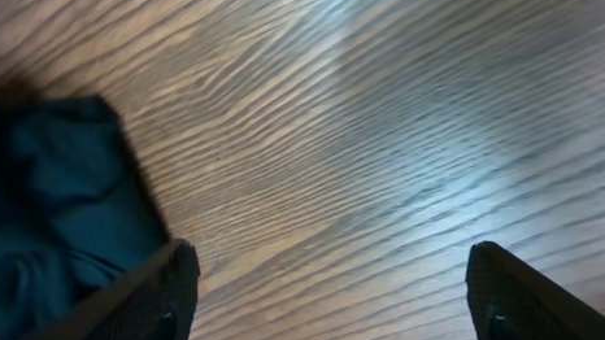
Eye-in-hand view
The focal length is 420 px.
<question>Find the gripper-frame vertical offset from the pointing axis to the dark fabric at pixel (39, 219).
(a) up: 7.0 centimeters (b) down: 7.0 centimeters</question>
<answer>b</answer>
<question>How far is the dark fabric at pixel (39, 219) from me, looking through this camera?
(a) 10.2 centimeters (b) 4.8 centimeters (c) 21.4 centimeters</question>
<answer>c</answer>
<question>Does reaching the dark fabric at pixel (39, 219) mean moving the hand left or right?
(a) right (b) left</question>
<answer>b</answer>
